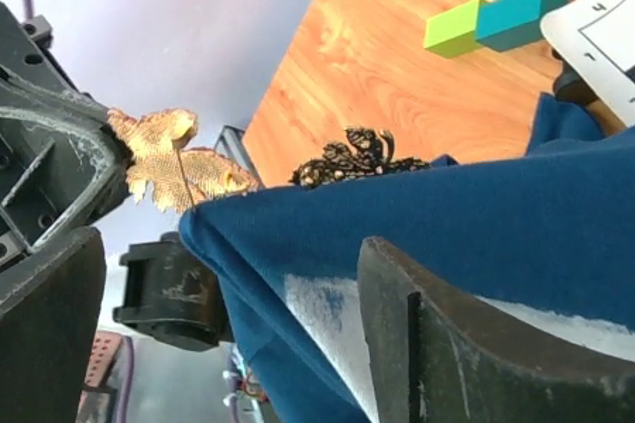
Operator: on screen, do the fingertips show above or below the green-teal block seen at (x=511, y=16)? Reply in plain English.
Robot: In the image, the fingertips are below the green-teal block seen at (x=511, y=16).
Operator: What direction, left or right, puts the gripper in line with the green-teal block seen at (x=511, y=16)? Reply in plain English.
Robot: Right, that's it.
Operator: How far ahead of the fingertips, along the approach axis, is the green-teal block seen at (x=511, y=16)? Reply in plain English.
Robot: Close to 9.2 in.
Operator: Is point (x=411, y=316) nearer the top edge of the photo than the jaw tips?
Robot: No.
